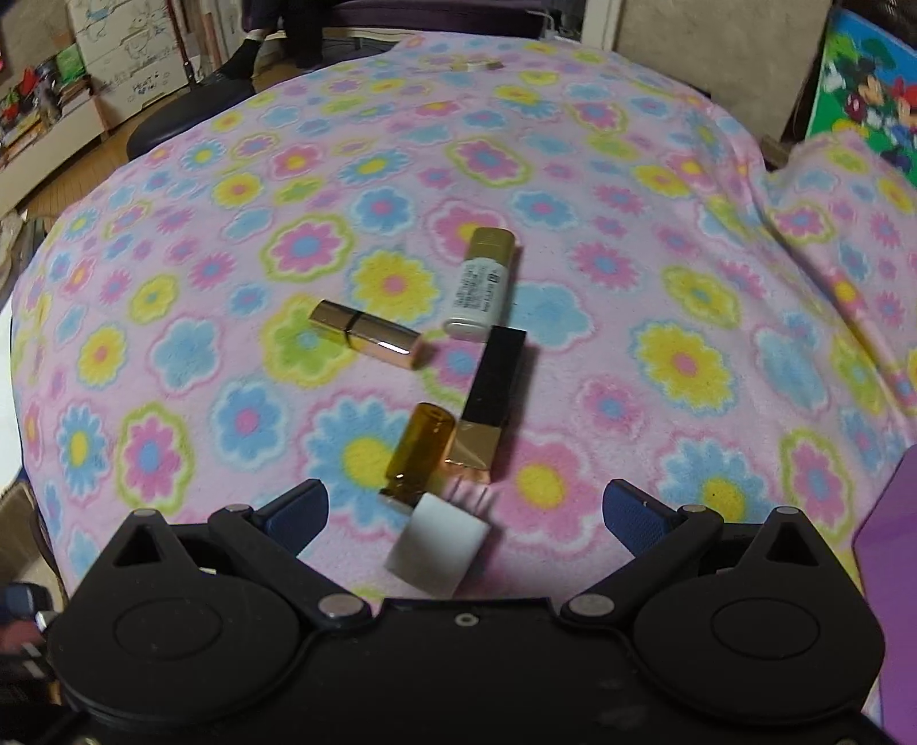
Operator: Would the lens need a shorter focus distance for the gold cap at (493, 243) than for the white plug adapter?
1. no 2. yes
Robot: 1.
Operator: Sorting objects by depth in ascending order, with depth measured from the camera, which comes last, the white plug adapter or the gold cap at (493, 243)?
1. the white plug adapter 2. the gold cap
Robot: 2.
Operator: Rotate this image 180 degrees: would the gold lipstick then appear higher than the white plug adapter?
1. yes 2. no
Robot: 2.
